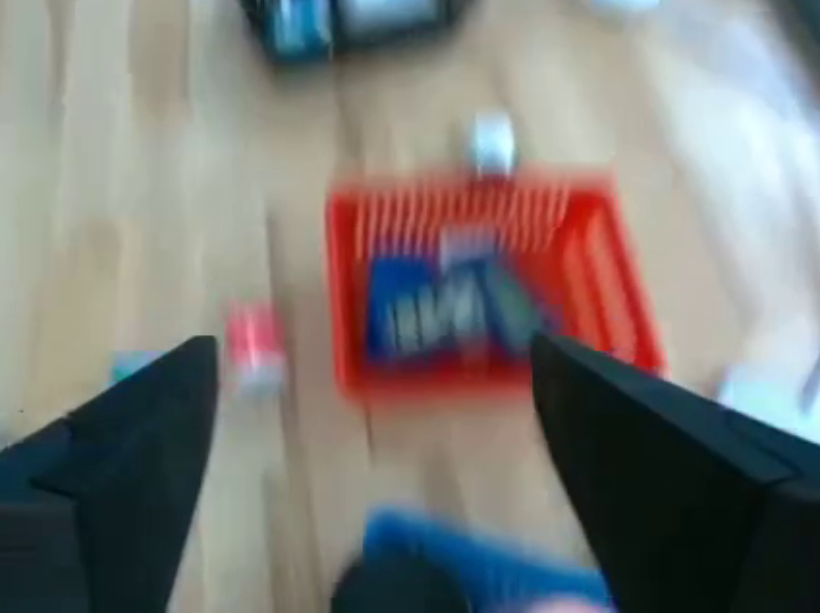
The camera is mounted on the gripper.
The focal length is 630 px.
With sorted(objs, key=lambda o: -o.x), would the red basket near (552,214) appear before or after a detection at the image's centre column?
before
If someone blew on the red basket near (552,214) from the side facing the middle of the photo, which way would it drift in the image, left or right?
right
